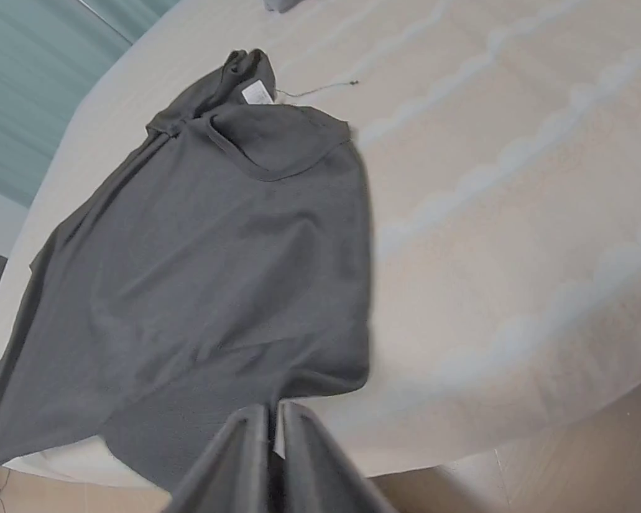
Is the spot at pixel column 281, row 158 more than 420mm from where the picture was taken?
no
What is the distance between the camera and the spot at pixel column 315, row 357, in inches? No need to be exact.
6in
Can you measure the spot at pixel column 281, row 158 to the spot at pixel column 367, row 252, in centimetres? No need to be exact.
11cm
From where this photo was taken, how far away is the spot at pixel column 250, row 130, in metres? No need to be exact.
0.26m
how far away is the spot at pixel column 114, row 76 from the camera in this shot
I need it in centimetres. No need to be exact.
90cm
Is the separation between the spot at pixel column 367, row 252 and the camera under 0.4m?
yes
